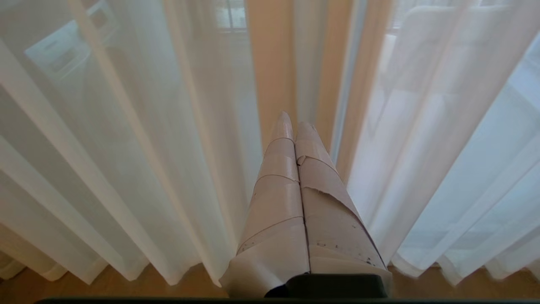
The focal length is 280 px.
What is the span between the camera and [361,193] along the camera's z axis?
78.9 cm

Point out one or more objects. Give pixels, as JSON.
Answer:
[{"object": "curtains", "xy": [126, 147]}, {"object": "wooden floor", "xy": [190, 282]}]
